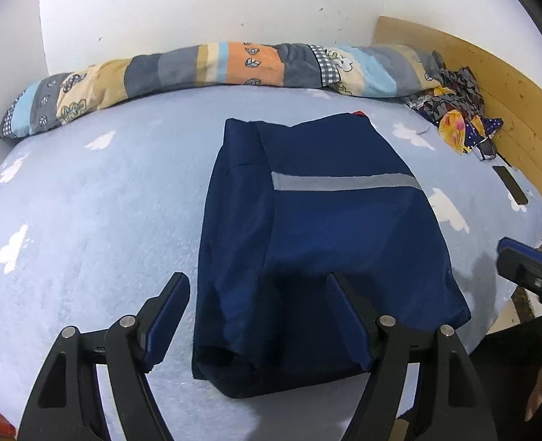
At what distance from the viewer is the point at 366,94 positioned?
25.48 inches

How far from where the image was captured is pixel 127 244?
22.8cm

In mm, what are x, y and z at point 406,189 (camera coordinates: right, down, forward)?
(165, -36, 237)

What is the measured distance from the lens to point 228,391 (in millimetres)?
121

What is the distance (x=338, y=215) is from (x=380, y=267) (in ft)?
0.20

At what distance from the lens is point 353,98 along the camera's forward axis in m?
0.63

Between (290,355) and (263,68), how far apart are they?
2.281 ft

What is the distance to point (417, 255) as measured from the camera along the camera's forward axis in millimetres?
187

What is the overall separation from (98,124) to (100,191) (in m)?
0.34

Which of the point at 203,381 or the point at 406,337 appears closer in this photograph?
the point at 406,337

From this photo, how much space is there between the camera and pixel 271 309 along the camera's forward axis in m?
0.15

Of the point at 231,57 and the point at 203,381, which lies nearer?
the point at 203,381

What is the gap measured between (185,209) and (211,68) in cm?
50.9

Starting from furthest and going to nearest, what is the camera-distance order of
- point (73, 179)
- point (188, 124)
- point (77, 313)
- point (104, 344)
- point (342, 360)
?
point (188, 124)
point (73, 179)
point (77, 313)
point (342, 360)
point (104, 344)

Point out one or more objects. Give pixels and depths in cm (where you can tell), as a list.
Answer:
- wooden headboard [507,97]
- rolled patchwork quilt [232,67]: 54.9 cm
- navy garment [324,232]: 19.3 cm
- light-blue cloud-print bed sheet [85,214]: 24.8 cm
- dark phone [512,185]

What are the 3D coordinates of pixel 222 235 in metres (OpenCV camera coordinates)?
(-0.040, 0.012, 0.184)

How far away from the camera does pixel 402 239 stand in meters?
0.20

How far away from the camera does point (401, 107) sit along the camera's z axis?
0.66 meters
